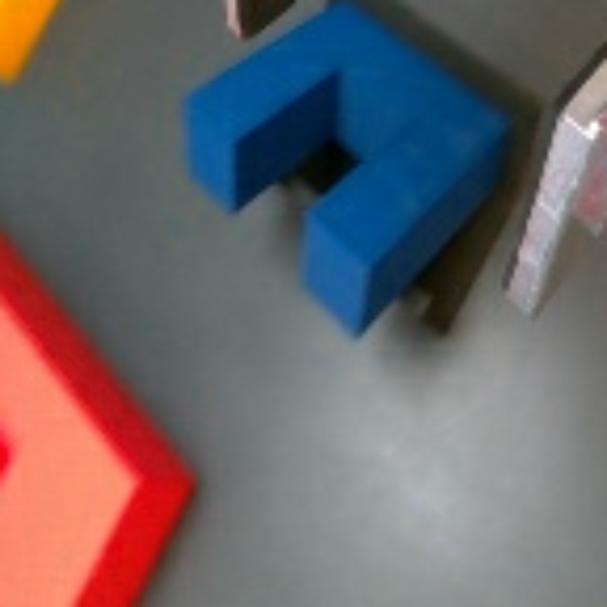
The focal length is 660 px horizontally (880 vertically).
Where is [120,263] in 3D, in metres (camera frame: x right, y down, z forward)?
(-0.106, -0.018, 0.391)

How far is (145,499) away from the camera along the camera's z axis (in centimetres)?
31.4

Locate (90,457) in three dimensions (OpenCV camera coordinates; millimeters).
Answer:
(-97, 53, 313)

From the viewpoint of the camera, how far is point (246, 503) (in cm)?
33.9

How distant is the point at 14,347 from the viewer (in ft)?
1.117

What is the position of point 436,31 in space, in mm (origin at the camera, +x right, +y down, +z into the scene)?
(61, -94, 296)

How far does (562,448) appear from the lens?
0.936 ft

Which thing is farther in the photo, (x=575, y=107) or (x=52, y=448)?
(x=52, y=448)

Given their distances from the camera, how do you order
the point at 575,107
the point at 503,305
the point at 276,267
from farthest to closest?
the point at 276,267
the point at 503,305
the point at 575,107

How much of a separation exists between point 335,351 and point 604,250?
133 mm

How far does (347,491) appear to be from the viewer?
320 millimetres

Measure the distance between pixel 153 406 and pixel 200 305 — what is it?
4.8cm

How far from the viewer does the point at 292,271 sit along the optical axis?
348 mm

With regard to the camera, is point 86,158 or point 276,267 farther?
point 86,158

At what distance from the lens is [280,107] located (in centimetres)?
27.4

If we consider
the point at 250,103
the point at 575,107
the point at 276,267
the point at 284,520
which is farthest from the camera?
the point at 276,267

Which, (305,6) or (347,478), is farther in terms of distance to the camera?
(305,6)

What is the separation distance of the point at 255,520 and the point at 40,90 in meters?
0.257

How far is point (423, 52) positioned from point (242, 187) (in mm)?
101

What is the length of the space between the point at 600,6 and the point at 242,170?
18.4 cm

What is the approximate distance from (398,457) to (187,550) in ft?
0.383

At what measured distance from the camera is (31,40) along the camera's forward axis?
441 mm

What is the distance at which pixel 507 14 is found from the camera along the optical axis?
12.68 inches
